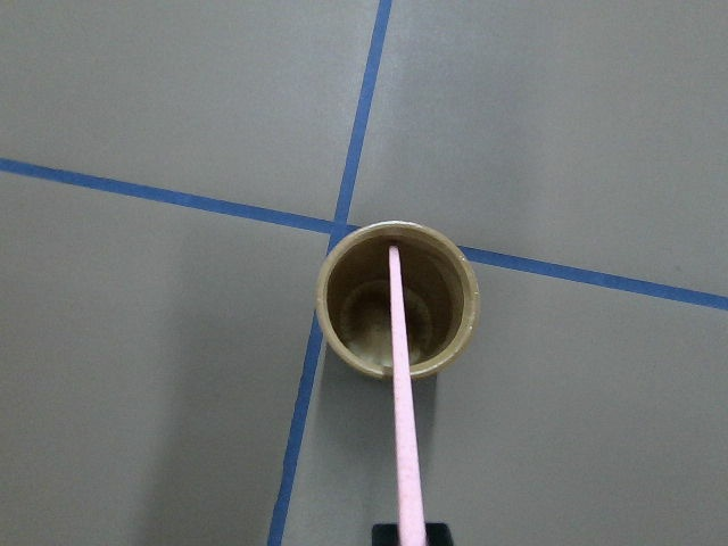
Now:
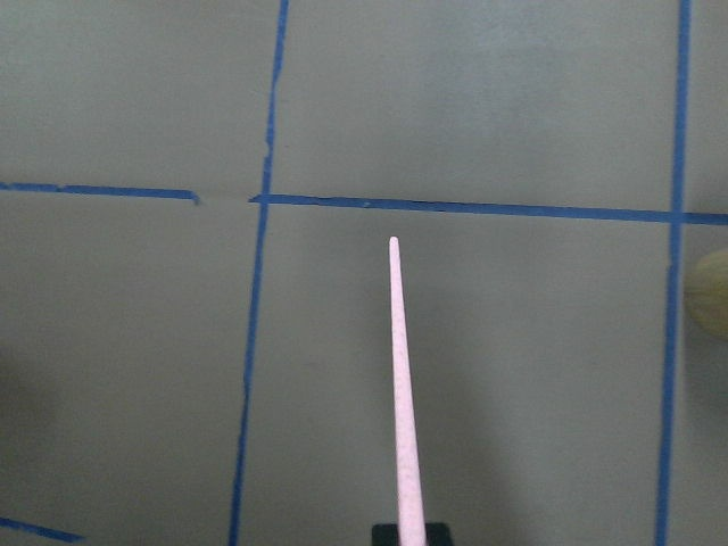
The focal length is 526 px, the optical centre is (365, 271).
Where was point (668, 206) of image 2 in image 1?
[333, 215]
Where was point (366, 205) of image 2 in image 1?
out of view
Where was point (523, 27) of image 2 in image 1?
out of view
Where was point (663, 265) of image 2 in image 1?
[315, 283]
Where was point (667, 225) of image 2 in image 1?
[328, 236]
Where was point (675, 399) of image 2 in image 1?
[303, 448]
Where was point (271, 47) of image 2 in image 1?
out of view
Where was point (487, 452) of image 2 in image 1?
[65, 503]
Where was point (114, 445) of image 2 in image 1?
out of view
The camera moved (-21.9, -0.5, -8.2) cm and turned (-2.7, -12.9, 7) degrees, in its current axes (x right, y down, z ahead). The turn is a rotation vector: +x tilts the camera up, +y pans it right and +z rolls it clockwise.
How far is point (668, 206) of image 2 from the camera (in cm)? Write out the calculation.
Match in image 1: (333, 215)
Lens distortion: small
With the camera's turn undone = (333, 215) rotated by (2.7, 12.9, -7) degrees = (444, 186)
Disparity in x = 444 - 668 = -224 px
Pixels from centre = 444 - 365 = 79 px
Depth = (focal length * move right - pixels from centre * move ahead) / disparity = (526 * (-21.9) - 79 * (-8.2)) / (-224) = (-11519.4 - (-647.8)) / (-224) = -10871.6 / (-224) = 48.5 cm
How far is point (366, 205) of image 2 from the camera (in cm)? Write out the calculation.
Match in image 1: out of view, so can't triangulate
Depth ~ 54.1 cm
